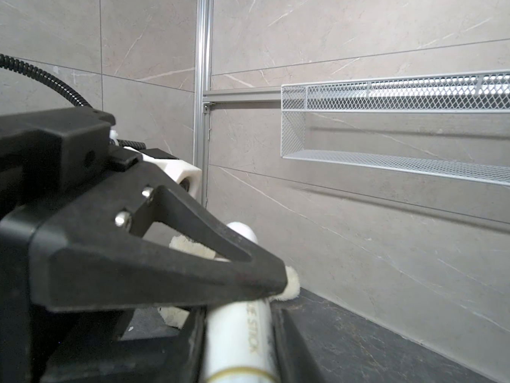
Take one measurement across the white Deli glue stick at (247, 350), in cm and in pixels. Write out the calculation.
Real size ≈ 2.1 cm
Edge pixels: (204, 350), (274, 350)
Size in the image = 274 − 204 = 70 px
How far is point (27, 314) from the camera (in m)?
0.07
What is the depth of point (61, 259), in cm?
6.2
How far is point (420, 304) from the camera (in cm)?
46.6
